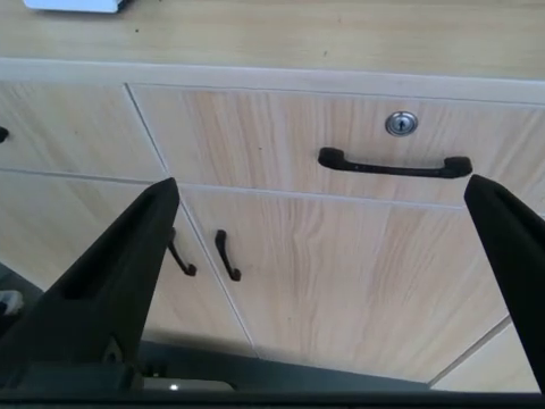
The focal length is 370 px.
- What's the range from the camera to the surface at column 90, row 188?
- 17.8 in
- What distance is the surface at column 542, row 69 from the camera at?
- 9.9 in
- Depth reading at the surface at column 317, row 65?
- 10.8 in
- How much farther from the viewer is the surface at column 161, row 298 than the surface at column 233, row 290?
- 4.4 in
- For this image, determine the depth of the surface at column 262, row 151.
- 13.7 in
